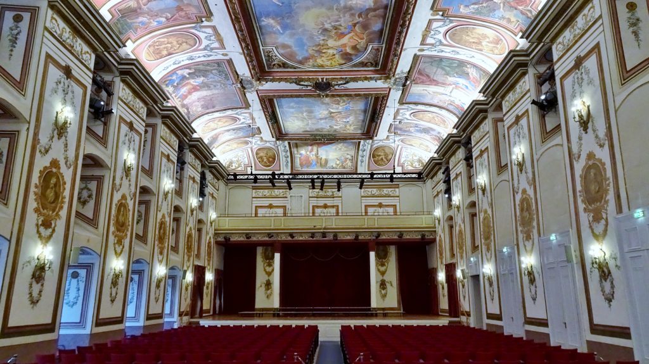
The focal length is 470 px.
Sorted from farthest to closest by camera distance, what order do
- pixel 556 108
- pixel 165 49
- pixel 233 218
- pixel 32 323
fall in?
pixel 233 218 > pixel 165 49 > pixel 556 108 > pixel 32 323

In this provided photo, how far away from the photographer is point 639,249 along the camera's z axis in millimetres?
8102

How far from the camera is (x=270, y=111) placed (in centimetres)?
2152

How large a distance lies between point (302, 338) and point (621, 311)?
6445 mm

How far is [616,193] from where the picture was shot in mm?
8703

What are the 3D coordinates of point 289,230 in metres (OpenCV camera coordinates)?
(-1.90, 2.60, 25.28)

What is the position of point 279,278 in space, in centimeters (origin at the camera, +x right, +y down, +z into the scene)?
(-238, 517, 2497)

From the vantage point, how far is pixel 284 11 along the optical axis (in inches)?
555

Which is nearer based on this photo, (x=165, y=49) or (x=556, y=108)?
(x=556, y=108)

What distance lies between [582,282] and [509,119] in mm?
5988

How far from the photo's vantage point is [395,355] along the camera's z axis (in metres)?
7.45

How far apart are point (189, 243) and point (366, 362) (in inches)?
622

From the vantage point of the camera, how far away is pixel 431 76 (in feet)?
59.7

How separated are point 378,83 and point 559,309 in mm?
10823

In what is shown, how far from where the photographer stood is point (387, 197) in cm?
2800

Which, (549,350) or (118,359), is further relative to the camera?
(549,350)

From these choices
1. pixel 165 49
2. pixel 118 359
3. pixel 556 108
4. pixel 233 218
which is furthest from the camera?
pixel 233 218

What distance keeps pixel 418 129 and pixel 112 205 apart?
51.2 feet

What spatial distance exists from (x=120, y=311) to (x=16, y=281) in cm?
496

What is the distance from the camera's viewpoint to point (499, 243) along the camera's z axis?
15.3 meters

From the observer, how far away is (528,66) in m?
13.1

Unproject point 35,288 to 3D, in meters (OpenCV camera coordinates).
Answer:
(-5.94, 2.19, 9.62)

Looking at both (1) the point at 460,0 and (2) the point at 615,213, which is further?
(1) the point at 460,0
